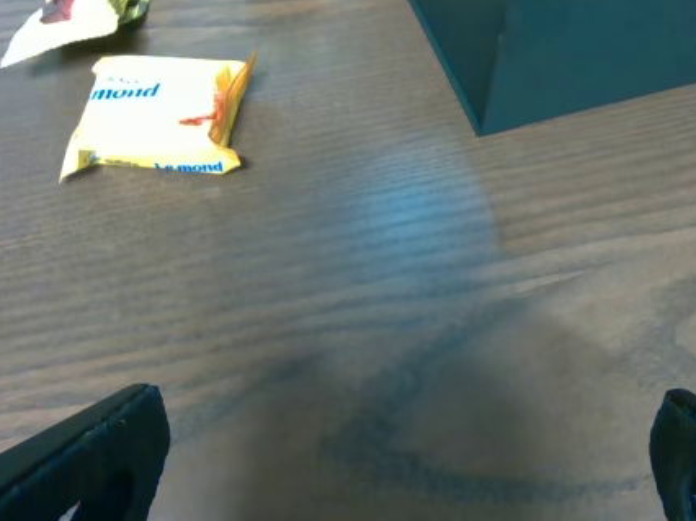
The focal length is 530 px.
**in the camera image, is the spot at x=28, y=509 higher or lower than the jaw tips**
lower

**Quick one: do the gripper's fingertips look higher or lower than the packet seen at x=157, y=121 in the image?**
lower

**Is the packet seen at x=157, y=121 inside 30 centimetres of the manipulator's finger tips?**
yes

